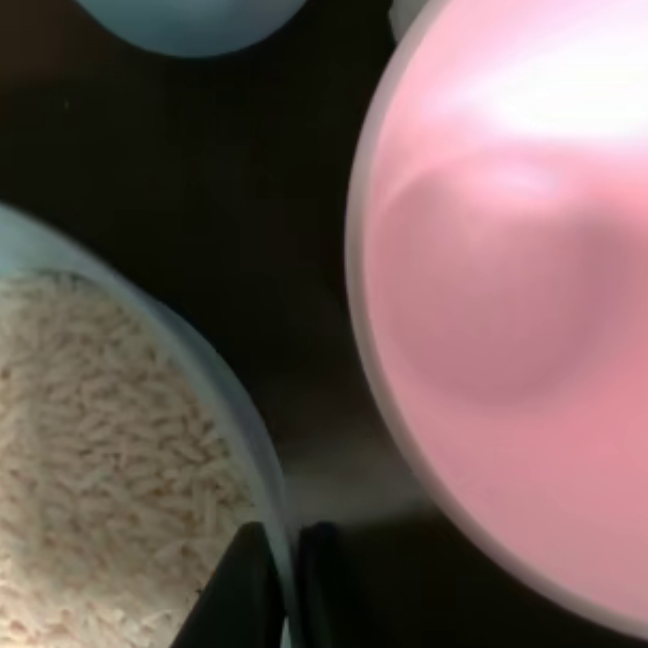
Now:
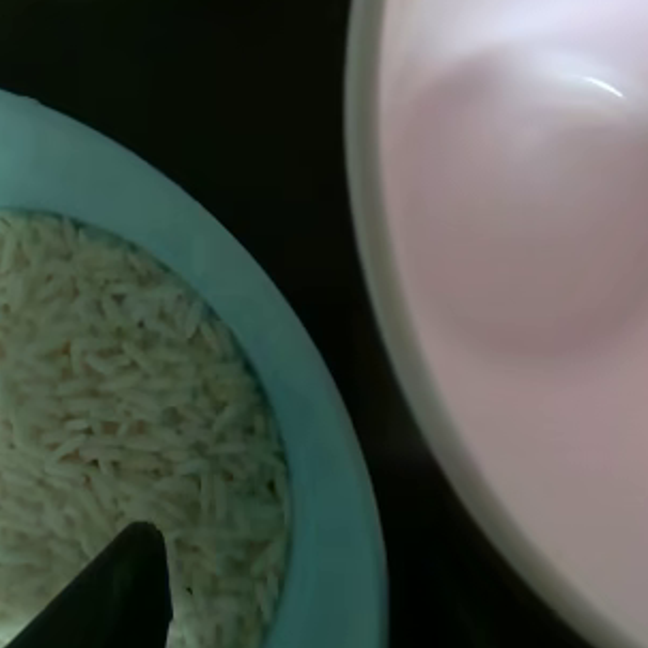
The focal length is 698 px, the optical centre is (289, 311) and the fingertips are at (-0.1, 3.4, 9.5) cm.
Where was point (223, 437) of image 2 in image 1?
[209, 454]
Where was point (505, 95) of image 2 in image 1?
[464, 196]
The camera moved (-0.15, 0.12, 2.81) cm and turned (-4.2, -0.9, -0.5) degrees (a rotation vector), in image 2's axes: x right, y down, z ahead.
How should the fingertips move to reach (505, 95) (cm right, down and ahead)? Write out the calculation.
Same point in image 1: (464, 196)
Lens distortion: small
With the camera's turn undone = (464, 196) rotated by (4.2, 0.9, 0.5) degrees = (480, 144)
Shift in y = 144 - 95 = 49 px
Pixels from centre = 144 - 311 = -167 px
Depth = (focal length * move down - pixels from centre * move ahead) / shift = (698 * 0.12 - (-167) * 2.81) / 49 = (83.76 - (-469.27)) / 49 = 553.03 / 49 = 11.3 cm
Right of the camera = (x - centre x) * depth / focal length = (505 - 289) * 11.3 / 698 = 3.5 cm
Down from the camera = (y - centre y) * depth / focal length = (95 - 311) * 11.3 / 698 = -3.5 cm
From the fingertips = (right, down, depth) - fingertips = (3.5, -3.5, 11.3) - (-0.1, 3.4, 9.5) = (3.6, -6.9, 1.8) cm
Between the fingers? no
